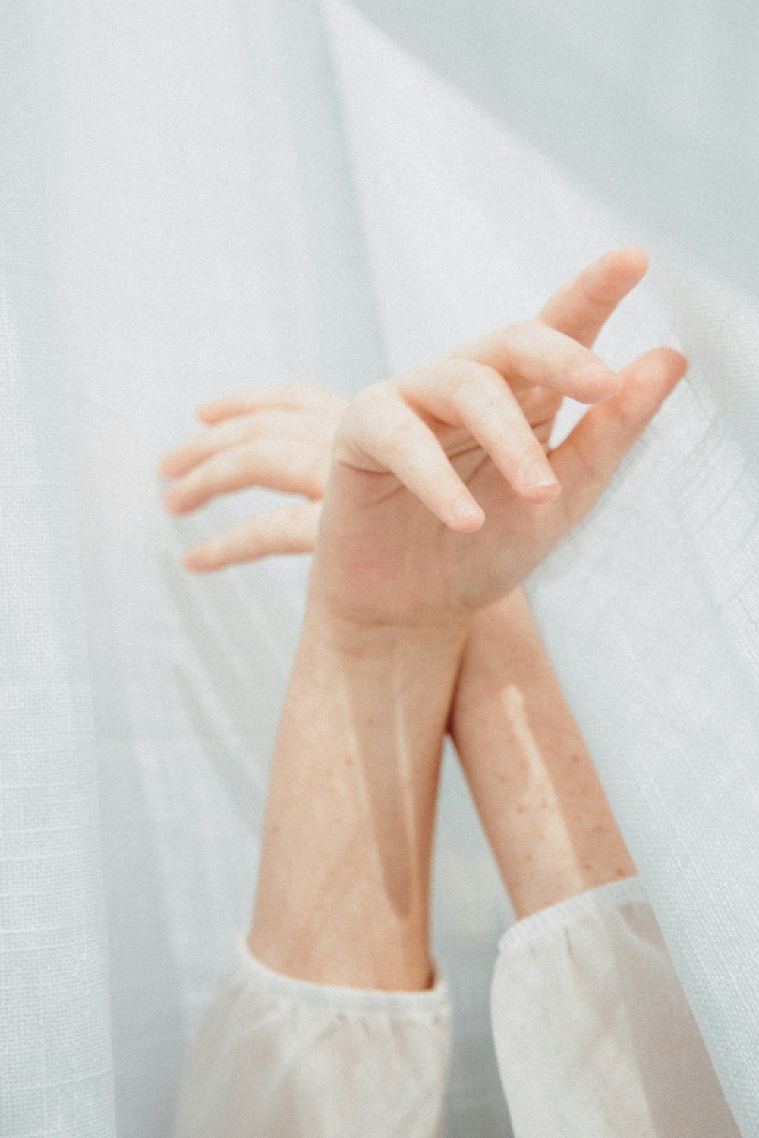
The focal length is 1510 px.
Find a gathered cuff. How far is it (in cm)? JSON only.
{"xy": [341, 992], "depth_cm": 55.8}
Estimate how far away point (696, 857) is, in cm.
45.5
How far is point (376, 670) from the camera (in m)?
0.569
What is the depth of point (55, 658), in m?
0.457
